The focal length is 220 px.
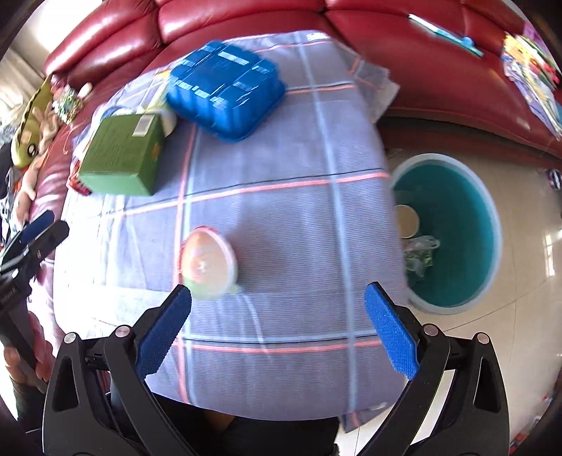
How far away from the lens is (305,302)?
0.185m

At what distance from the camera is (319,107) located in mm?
245

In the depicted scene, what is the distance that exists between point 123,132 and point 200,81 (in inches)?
4.50

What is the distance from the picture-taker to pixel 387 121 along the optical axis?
1.583ft

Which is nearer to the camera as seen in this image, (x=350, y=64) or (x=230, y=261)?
(x=230, y=261)

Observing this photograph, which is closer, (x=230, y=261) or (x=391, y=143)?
(x=230, y=261)

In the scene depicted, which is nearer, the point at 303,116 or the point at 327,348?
the point at 327,348

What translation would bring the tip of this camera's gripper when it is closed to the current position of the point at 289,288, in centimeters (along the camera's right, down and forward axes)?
(1.0, 2.1, 6.2)

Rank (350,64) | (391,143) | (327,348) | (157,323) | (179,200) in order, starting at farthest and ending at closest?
(391,143) > (350,64) > (179,200) > (327,348) > (157,323)

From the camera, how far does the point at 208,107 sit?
20.8cm

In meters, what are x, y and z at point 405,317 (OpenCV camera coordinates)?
(0.053, 0.038, 0.073)

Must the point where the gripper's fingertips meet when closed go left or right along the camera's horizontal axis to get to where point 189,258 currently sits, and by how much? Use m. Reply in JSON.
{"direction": "left", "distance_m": 0.082}

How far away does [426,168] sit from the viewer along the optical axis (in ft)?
0.895

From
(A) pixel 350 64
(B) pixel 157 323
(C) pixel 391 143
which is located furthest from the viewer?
(C) pixel 391 143

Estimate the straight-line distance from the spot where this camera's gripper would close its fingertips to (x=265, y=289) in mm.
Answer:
70

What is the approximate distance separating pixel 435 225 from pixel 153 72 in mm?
762

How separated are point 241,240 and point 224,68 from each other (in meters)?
0.204

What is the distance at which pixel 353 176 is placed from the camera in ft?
0.693

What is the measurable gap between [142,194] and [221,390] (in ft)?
0.833

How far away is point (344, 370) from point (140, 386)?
0.592 ft

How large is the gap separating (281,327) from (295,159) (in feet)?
0.566

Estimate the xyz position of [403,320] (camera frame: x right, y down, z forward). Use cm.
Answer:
(5.1, 3.8, 7.1)

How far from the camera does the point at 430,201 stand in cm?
35.6

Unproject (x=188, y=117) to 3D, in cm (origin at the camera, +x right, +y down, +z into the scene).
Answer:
(-11.8, -14.3, 24.1)

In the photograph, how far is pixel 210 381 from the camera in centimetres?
17.3

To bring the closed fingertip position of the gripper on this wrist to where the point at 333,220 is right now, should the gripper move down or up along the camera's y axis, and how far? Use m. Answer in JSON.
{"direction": "up", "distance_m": 0.042}

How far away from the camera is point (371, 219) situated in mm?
196
